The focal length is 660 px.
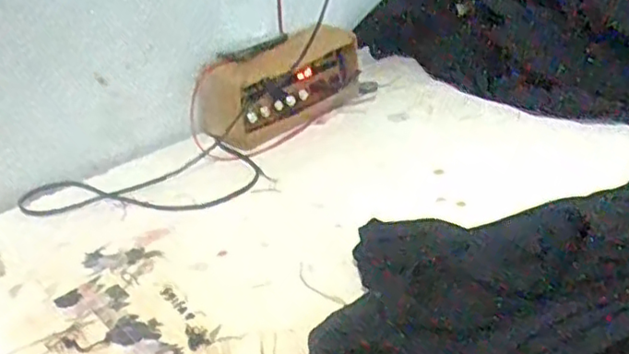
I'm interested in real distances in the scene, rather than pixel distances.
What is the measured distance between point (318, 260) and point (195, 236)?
12.1cm

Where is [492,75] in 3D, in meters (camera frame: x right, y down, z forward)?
(0.216, -0.124, 0.800)

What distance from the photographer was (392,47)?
85.7 centimetres

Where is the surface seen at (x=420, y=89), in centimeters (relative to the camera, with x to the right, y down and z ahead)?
(12.4, -10.2, 77.1)

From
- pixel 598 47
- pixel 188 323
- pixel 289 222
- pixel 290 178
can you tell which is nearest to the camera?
pixel 188 323

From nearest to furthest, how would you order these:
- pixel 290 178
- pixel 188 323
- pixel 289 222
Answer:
1. pixel 188 323
2. pixel 289 222
3. pixel 290 178

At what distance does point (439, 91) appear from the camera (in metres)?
0.763

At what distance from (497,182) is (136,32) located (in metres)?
0.363

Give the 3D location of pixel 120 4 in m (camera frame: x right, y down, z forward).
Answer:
(-0.172, -0.154, 0.583)

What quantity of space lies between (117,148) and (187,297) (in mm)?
282

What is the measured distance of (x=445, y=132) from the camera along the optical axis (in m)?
0.681

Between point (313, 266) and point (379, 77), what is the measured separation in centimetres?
35.5

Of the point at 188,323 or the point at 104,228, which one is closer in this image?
the point at 188,323

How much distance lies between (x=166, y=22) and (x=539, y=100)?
41.5 centimetres

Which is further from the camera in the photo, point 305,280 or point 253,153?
point 253,153

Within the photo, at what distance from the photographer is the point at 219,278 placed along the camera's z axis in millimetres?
515

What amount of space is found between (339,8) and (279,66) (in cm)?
12.6

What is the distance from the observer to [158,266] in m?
0.540

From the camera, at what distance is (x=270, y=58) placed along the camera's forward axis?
691 mm

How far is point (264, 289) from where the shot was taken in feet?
1.633

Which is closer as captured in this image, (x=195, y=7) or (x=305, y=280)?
(x=305, y=280)

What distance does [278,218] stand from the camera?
1.847 feet

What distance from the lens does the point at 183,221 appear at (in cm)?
59.6
